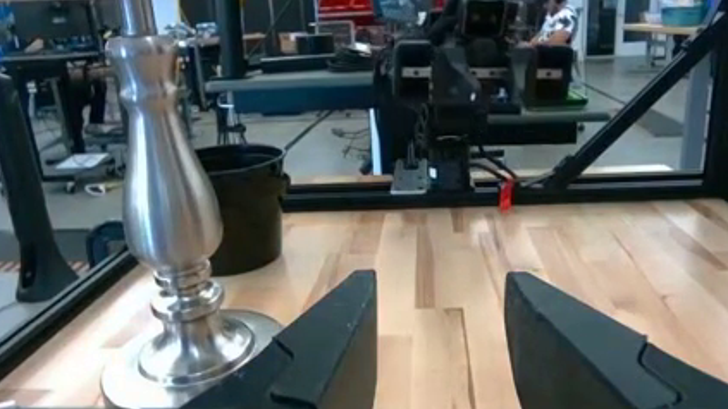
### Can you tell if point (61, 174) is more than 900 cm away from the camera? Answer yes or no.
No.

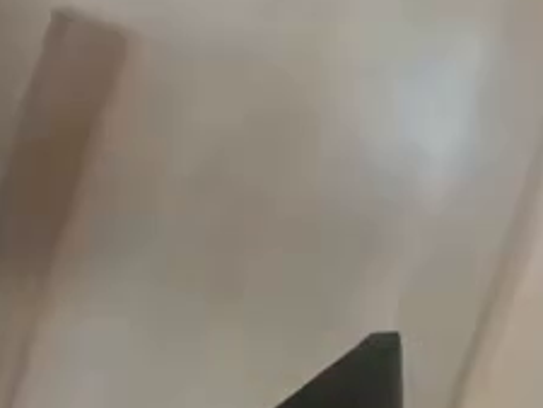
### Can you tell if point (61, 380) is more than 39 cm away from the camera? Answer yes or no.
No.

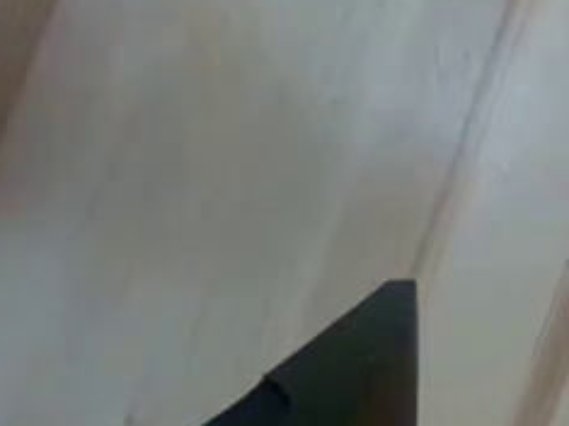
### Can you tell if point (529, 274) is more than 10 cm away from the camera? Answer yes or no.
Yes.

